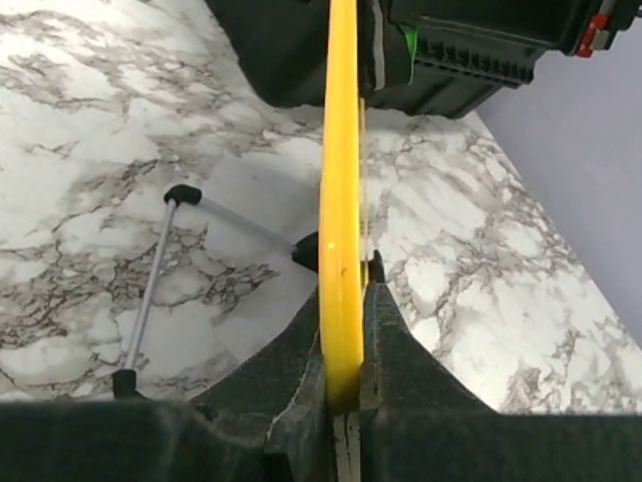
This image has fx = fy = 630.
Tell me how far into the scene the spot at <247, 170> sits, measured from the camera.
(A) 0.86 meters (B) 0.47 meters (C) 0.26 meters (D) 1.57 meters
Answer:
B
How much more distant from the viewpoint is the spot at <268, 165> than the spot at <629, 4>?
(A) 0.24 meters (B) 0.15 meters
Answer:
A
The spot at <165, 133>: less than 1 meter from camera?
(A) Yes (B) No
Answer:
A
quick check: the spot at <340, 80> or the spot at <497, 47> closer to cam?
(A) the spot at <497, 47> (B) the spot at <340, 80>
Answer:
B
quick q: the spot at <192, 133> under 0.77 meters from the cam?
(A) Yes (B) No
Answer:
A
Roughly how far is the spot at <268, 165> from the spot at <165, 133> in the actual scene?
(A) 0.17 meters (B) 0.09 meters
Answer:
B
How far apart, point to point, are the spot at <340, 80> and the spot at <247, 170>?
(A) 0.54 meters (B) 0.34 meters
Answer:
B
